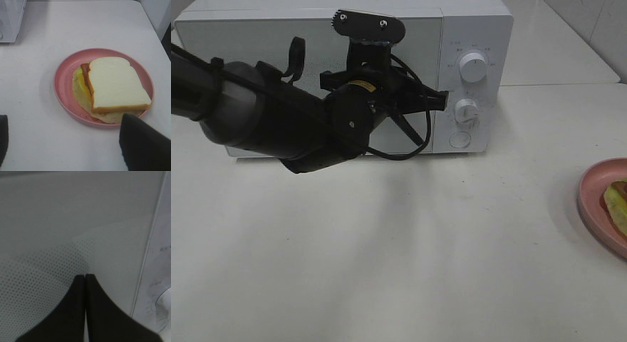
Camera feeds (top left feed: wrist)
Prompt: Project the fingertip-to-round pink plate near (x=63, y=81) vector onto the approach axis: how long is it?
Response: 309 millimeters

Prompt: Please report the left/right offset of the sandwich near (x=115, y=83) from the gripper.
Response: right by 105 millimeters

Prompt: how far forward must the claw go to be level with the sandwich near (x=115, y=83)
Response: 251 millimeters

Prompt: Is the arm lined up on the round pink plate near (x=63, y=81), give or take 50 millimeters? Answer yes or no.
Response: no

